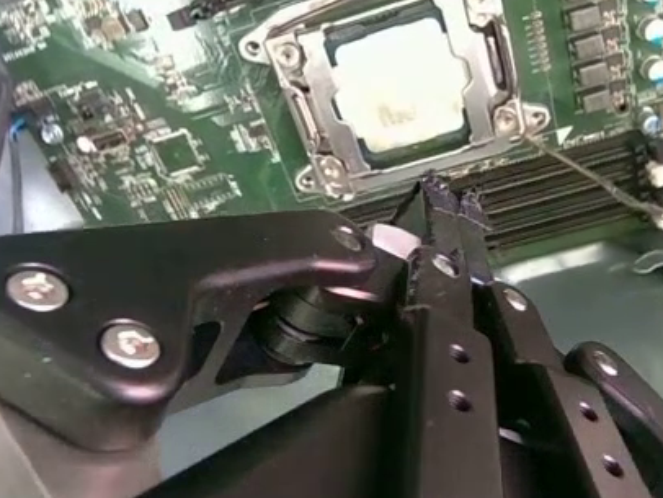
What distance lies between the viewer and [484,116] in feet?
0.776

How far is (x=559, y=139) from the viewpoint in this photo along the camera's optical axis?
9.70 inches

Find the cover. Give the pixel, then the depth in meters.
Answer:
(302, 113), 0.242 meters

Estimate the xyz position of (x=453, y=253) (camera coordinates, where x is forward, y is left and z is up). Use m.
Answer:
(0.130, -0.025, -0.001)

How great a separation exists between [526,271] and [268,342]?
0.192m

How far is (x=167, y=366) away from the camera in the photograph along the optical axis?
2.81 inches

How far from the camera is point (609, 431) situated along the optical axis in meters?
0.087

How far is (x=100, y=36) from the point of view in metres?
0.240

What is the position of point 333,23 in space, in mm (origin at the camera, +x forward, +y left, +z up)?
(226, -1, 78)

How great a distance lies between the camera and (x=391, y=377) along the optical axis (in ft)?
0.301

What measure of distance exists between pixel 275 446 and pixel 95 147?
0.218 m

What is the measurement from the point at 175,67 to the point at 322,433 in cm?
19.7

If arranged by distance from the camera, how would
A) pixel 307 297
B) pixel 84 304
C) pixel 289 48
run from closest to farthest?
pixel 84 304, pixel 307 297, pixel 289 48

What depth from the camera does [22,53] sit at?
0.246 m

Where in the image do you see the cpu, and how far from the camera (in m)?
(400,88), 0.233 m

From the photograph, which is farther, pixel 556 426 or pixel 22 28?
pixel 22 28

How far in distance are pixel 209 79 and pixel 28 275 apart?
0.183 m

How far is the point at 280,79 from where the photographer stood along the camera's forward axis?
23.8 centimetres

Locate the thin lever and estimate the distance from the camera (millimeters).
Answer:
(593, 175), 249 millimeters

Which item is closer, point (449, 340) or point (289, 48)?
point (449, 340)
